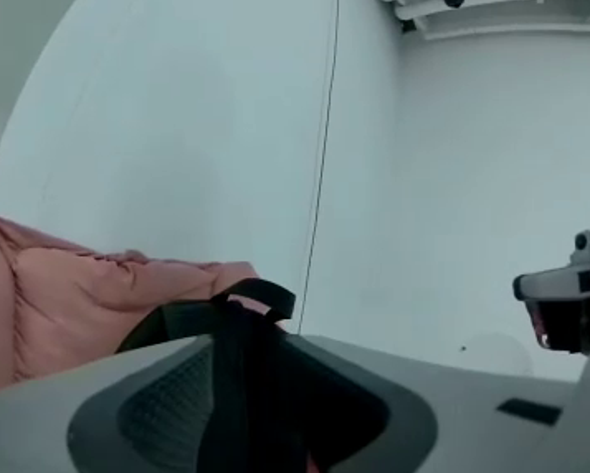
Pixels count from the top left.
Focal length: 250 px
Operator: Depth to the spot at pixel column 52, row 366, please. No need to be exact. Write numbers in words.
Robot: Twenty-three centimetres.
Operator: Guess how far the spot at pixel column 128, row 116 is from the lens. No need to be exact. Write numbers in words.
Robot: Thirty-six centimetres.
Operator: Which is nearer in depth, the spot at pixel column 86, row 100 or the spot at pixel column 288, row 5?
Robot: The spot at pixel column 86, row 100.
